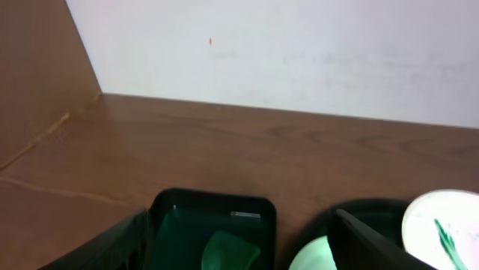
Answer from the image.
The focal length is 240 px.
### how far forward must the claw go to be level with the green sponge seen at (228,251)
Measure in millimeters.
145 mm.

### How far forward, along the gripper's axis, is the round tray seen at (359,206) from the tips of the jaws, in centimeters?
23.2 cm.

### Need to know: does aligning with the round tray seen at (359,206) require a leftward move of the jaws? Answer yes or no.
No.

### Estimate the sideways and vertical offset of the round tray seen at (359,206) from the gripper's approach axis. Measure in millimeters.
Right: 192 mm; down: 205 mm.

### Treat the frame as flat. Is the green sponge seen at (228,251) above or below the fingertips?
Below.

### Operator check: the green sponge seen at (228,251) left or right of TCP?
Left.

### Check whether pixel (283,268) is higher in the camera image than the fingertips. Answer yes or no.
No.

